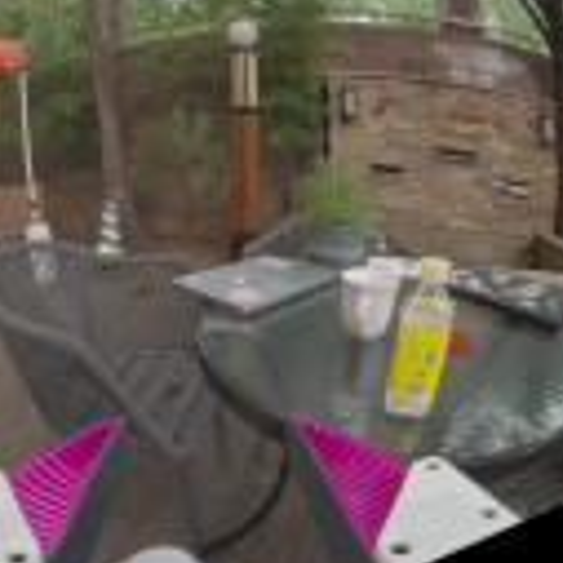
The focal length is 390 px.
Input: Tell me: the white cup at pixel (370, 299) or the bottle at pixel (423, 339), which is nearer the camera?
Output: Pretty sure it's the bottle.
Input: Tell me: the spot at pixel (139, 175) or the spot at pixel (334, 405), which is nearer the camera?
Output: Pretty sure it's the spot at pixel (334, 405).
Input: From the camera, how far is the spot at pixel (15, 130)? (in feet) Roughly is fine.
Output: I'd estimate 10 feet.
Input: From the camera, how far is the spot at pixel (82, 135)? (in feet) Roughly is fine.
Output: Approximately 10 feet.
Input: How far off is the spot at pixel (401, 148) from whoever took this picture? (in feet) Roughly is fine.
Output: Its depth is about 10 feet.
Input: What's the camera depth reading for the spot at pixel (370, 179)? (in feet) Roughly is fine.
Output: Maybe 11 feet.
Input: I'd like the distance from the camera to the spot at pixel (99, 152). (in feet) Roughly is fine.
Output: Estimated at 11 feet.
